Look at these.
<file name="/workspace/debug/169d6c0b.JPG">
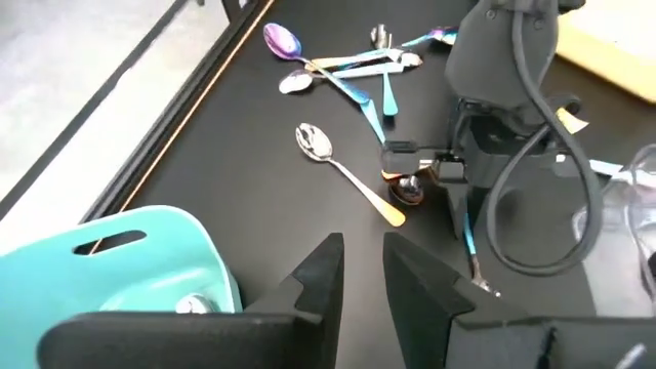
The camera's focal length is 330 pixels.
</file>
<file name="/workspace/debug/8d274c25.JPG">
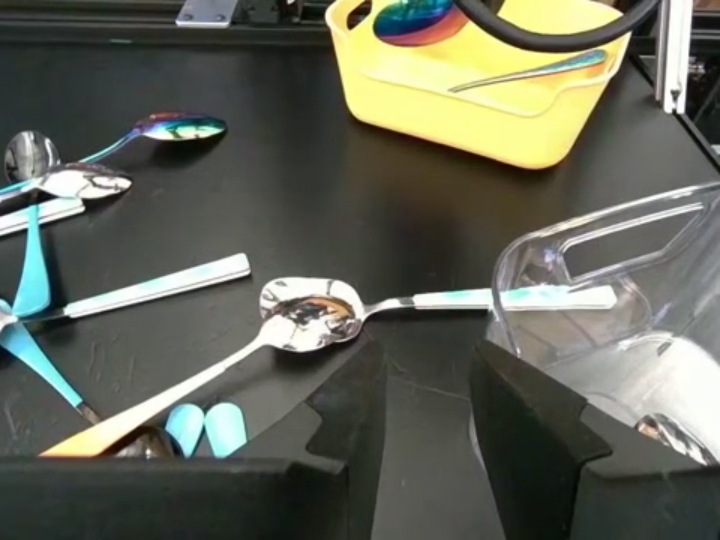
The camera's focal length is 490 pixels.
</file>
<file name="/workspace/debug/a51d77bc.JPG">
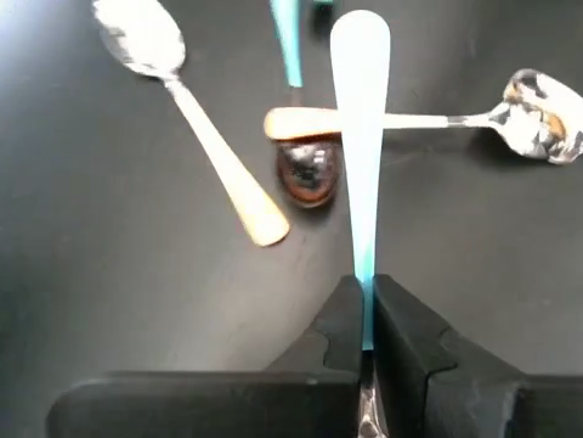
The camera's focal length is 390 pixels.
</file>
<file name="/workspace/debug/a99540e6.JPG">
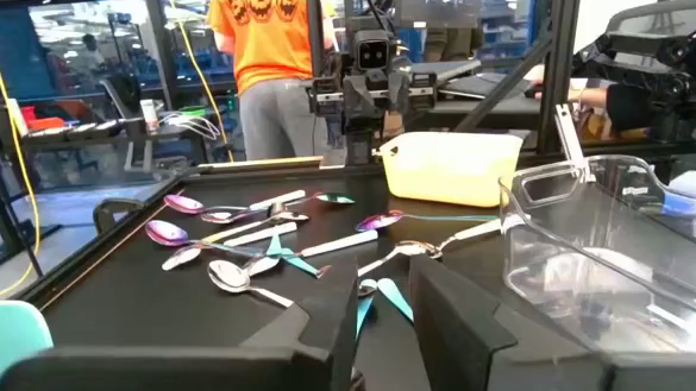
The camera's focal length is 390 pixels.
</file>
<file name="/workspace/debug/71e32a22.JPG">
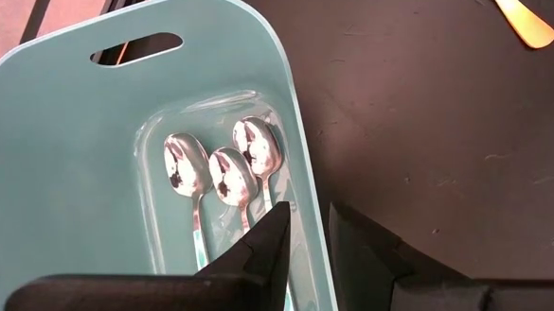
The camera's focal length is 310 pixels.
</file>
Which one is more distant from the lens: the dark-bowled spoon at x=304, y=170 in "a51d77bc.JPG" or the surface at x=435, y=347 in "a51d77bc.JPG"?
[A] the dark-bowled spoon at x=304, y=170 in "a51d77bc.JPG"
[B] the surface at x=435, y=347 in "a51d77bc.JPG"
[A]

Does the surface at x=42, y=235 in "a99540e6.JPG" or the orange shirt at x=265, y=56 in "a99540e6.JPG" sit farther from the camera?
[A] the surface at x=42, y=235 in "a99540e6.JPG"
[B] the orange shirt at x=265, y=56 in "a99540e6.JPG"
[A]

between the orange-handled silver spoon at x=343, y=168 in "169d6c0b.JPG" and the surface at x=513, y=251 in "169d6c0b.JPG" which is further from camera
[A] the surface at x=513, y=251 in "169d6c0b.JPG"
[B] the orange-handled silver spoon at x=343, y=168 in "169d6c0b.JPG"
[B]

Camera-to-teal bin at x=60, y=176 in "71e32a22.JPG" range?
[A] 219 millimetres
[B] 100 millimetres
[A]

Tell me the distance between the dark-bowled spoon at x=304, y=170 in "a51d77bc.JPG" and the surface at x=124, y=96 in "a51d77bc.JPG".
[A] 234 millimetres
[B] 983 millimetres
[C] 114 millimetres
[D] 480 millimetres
[C]

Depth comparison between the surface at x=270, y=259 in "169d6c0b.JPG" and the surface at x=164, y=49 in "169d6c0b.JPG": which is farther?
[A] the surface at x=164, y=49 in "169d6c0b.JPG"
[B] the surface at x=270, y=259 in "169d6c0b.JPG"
[A]

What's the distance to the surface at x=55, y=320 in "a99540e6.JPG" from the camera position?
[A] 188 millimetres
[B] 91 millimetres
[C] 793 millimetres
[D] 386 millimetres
[D]

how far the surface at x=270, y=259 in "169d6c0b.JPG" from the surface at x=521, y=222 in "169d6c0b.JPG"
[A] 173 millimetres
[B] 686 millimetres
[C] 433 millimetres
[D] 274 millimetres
[D]

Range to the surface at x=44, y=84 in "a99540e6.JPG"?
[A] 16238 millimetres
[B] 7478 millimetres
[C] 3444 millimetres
[C]

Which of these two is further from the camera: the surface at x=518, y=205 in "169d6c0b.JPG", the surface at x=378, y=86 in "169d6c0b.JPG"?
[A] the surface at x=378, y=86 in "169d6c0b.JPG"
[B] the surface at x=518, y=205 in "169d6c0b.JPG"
[A]

